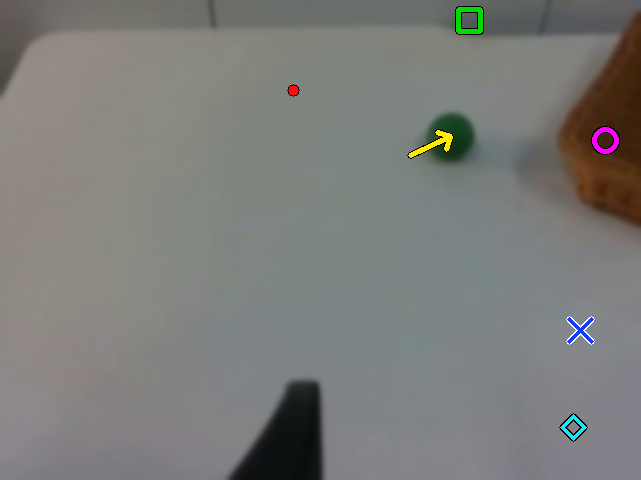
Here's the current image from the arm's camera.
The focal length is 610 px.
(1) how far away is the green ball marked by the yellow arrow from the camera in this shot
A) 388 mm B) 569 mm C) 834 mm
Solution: B
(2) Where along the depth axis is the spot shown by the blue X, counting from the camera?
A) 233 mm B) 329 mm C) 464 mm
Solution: C
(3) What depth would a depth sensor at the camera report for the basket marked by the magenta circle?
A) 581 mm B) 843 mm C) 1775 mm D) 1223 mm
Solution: A
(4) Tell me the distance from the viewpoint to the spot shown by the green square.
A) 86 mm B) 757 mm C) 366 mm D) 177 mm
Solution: B
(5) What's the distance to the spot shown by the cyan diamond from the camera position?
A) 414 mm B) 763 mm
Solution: A
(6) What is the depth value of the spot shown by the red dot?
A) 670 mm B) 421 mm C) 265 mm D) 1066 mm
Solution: A
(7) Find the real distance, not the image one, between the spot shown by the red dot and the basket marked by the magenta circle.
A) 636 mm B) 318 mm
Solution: B
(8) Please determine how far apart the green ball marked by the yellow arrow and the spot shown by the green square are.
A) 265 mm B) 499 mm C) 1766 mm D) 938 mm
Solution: A
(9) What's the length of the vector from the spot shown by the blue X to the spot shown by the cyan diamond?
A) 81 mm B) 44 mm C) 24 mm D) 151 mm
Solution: A
